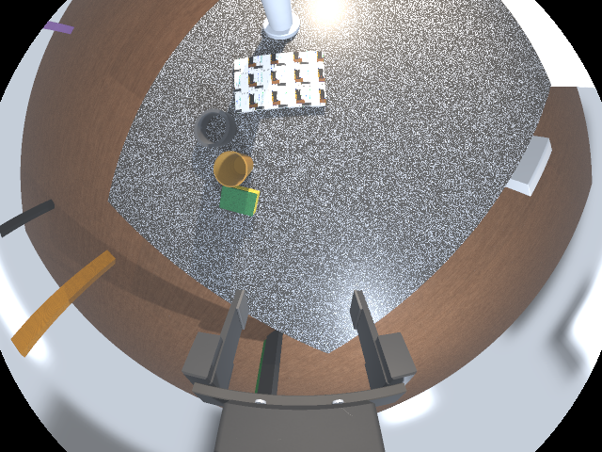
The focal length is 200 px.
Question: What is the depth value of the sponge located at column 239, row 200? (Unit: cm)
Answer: 46.8

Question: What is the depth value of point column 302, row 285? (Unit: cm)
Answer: 60.6

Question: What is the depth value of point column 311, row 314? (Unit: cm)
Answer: 65.5

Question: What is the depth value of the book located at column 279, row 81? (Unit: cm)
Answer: 38.0

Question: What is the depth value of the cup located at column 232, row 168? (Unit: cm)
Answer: 46.2

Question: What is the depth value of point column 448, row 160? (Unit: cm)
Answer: 44.8

